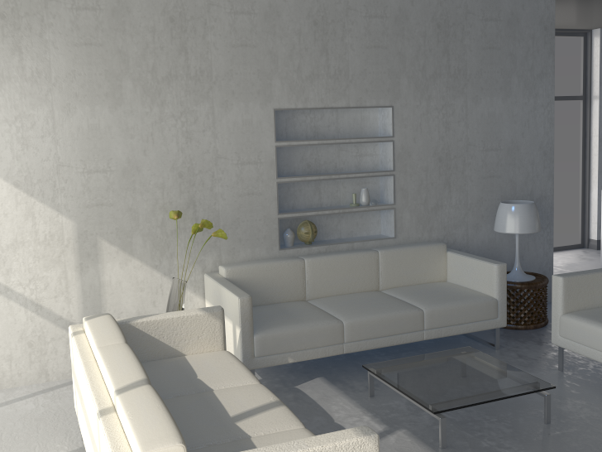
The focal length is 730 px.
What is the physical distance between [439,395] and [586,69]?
19.2 ft

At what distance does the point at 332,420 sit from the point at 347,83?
96.0 inches

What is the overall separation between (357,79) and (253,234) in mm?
1343

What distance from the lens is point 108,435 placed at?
2416 mm

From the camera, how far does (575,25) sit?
768 cm

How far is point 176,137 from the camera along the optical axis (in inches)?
189

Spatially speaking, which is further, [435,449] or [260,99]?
[260,99]

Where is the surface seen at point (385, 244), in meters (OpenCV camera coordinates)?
(0.64, 0.14, 5.48)

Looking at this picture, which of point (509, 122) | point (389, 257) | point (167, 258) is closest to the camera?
point (167, 258)

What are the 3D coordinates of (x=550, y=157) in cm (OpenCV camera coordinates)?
(205, -56, 596)

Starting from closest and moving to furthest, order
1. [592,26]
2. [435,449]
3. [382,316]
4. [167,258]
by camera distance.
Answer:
[435,449] → [382,316] → [167,258] → [592,26]

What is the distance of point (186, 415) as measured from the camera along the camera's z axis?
3.09 meters

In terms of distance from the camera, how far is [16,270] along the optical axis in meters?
4.55

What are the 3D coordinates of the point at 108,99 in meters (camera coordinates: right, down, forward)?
(-1.21, -0.79, 4.63)

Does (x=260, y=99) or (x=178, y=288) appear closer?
(x=178, y=288)

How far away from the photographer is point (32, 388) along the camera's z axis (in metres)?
4.59

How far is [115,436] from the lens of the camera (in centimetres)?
240

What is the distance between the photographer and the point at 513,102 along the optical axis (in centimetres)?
576

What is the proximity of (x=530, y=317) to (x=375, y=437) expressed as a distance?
339 centimetres

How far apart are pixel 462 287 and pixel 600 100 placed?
13.6ft

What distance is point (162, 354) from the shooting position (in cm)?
389

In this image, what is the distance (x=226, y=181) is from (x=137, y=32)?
111 cm

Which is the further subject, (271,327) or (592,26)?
(592,26)
